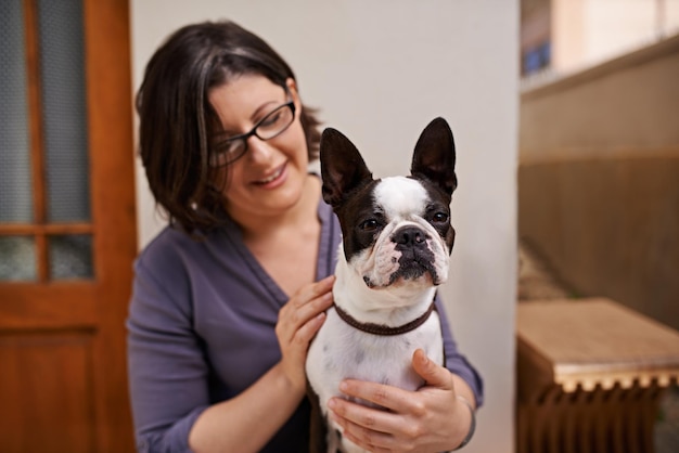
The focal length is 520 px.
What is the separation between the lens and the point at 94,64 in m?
1.27

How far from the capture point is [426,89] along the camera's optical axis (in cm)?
78

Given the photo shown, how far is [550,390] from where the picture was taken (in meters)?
1.19

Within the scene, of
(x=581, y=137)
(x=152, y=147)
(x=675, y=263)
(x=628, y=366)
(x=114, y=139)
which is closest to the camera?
(x=152, y=147)

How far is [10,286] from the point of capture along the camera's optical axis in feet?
4.42

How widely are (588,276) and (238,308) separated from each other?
6.23ft

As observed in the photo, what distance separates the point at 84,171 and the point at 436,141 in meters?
1.16

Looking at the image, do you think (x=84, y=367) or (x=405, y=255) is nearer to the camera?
(x=405, y=255)

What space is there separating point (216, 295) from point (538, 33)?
3.73 ft

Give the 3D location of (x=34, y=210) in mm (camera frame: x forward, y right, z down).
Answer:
(1346, -788, -41)

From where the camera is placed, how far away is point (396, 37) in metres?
0.85

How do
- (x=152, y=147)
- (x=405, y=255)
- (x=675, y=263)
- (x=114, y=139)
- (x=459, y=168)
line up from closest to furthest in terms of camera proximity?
(x=405, y=255) < (x=459, y=168) < (x=152, y=147) < (x=114, y=139) < (x=675, y=263)

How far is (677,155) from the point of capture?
2064mm

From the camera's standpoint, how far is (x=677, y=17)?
9.84ft

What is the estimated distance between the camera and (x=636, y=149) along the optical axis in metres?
2.31

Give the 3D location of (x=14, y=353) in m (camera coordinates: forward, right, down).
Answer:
(1.37, -0.85, 0.33)

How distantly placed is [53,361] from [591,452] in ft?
4.53

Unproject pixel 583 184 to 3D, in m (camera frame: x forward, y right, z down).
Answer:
(2.07, 0.97, -0.17)

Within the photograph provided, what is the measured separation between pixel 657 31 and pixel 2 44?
301cm

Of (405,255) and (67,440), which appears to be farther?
(67,440)

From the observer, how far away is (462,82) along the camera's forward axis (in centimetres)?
80

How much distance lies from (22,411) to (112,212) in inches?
22.8

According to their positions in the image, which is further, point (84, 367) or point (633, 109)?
point (633, 109)
